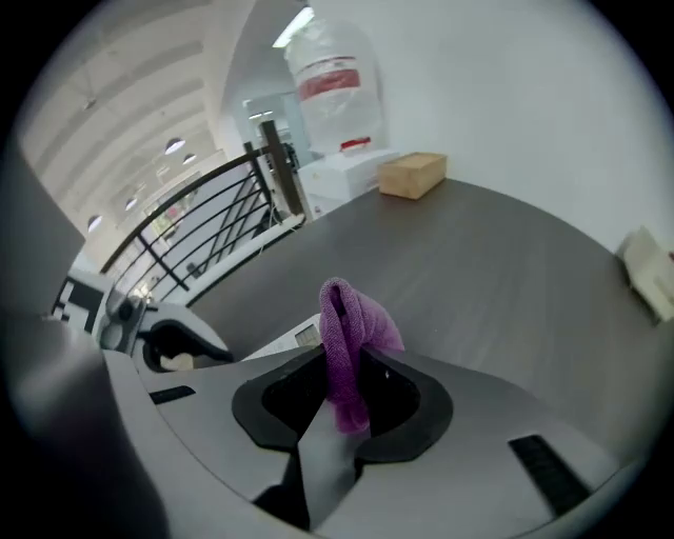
[request] From the camera, how far is the spot at (251,146)?
[reply] From where the picture was taken, the spot at (251,146) is about 83.6 inches away.
[request] I want to know how far the crumpled purple fabric cloth at (357,321) is from the camera.
[reply] From the look of it, the crumpled purple fabric cloth at (357,321) is 4.0 inches from the camera.
[request] Need the camera-distance difference: the spot at (217,142) minus the spot at (305,351).
[reply] How much farther the spot at (217,142) is than the spot at (305,351) from the camera: 102.7 inches.
[request] From where the camera is, is the spot at (379,131) the more distant one compared to the spot at (274,228)?
[reply] No.
[request] The crumpled purple fabric cloth at (357,321) from the spot at (441,336), distance?
[reply] As the crow flies, the crumpled purple fabric cloth at (357,321) to the spot at (441,336) is 4.4 inches.
